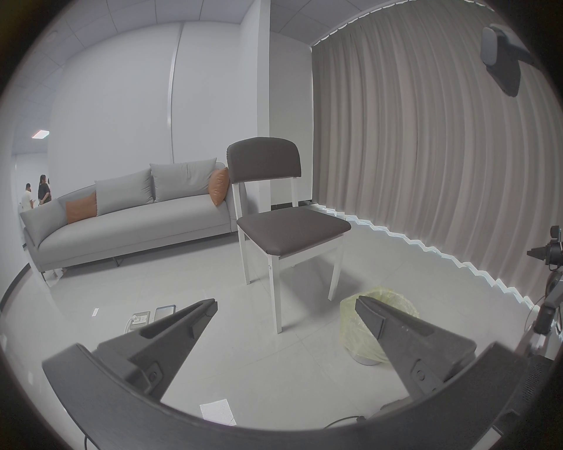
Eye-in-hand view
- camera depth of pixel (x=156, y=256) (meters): 1.11
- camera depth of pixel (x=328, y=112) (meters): 1.87
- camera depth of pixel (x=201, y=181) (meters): 1.43
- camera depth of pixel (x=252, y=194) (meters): 1.49
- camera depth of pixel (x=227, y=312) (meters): 0.68
